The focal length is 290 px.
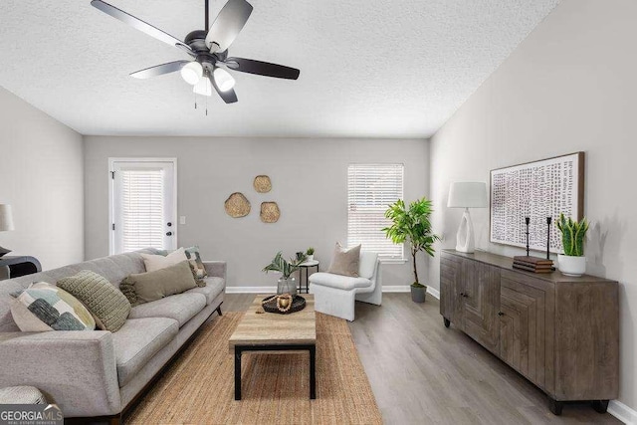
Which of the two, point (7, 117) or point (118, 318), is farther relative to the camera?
point (7, 117)

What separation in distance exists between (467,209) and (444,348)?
1.52 meters

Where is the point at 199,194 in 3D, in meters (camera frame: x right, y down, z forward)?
(-1.96, -0.30, 4.75)

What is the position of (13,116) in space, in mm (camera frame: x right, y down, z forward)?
(-3729, -1168, 3512)

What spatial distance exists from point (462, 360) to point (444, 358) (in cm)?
15

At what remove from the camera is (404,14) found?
2502 millimetres

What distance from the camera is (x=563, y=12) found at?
7.63ft

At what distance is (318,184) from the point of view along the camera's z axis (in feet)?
15.8

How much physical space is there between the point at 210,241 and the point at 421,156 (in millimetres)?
3809

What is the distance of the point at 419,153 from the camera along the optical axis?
4.86 meters

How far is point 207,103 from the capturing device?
12.6 ft

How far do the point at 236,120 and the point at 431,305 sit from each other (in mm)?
3912

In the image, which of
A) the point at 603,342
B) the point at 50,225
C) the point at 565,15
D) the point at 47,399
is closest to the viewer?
the point at 47,399

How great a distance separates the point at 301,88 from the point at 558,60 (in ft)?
8.19

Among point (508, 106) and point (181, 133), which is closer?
point (508, 106)

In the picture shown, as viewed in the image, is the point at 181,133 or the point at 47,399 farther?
the point at 181,133

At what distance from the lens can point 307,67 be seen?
10.4 feet

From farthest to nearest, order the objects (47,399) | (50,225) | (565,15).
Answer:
(50,225)
(565,15)
(47,399)

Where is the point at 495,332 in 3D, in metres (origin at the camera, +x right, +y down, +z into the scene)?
(1.52, 1.03, 2.47)

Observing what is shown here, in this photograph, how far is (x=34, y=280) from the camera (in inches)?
78.7

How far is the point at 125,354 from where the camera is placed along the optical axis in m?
1.76

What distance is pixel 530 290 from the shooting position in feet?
6.91

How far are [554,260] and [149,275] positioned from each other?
366cm
